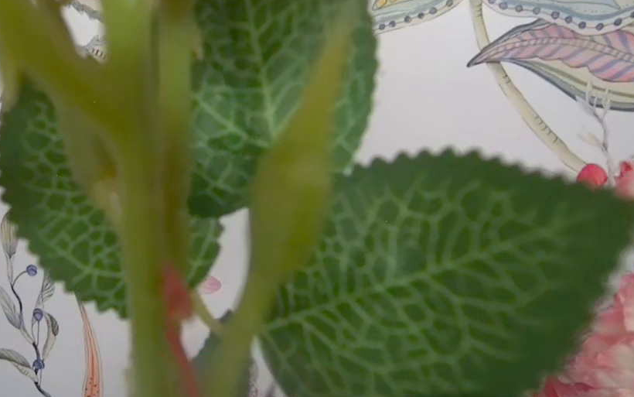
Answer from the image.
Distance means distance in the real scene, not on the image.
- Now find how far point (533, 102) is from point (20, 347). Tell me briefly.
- Around 16.4 inches, point to point.
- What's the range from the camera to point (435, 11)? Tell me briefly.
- 14.1 inches from the camera.
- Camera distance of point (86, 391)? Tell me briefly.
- 16.2 inches.
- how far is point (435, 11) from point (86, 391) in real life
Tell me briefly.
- Looks like 14.8 inches.
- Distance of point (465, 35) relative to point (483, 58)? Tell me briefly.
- roughly 0.7 inches
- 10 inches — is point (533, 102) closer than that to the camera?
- No.
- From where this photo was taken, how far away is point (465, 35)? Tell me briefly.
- I'd estimate 14.3 inches.
